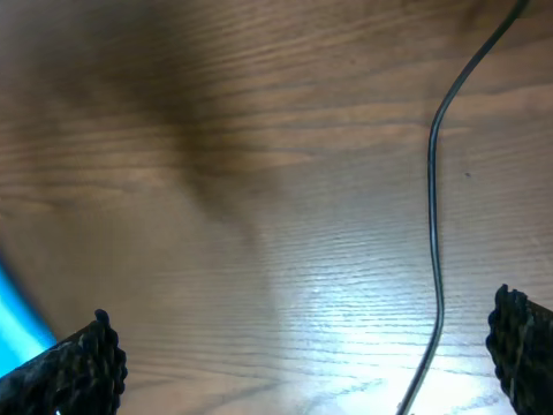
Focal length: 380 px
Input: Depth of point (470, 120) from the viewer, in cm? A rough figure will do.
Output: Around 24 centimetres
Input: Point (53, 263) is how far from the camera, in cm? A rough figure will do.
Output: Around 39 centimetres
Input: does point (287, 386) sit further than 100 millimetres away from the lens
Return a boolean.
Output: True
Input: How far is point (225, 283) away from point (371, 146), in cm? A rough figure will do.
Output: Around 16 centimetres
